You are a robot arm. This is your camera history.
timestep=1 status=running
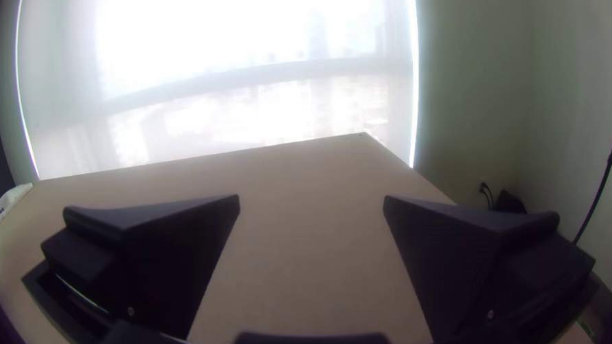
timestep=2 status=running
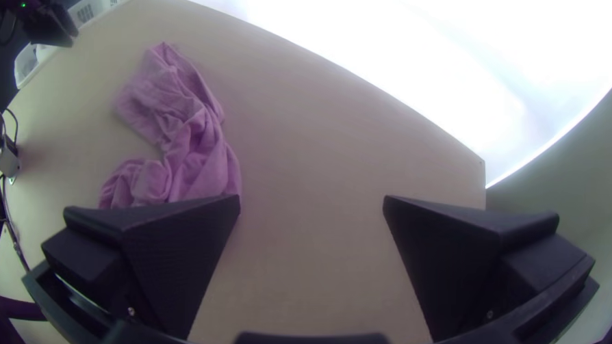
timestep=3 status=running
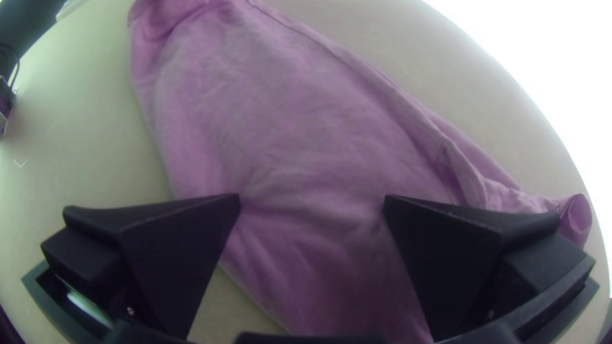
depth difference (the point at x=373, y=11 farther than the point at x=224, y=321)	3.7 inches
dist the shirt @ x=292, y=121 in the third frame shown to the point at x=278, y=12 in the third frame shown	4.2 inches
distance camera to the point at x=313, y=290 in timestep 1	8.2 inches
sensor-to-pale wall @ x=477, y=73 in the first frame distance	29.7 inches
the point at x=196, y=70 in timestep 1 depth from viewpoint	24.9 inches
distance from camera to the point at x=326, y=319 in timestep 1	7.1 inches
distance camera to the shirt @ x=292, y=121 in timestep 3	4.6 inches
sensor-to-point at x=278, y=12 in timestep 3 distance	6.0 inches
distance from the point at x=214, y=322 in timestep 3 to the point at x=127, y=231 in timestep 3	2.9 inches
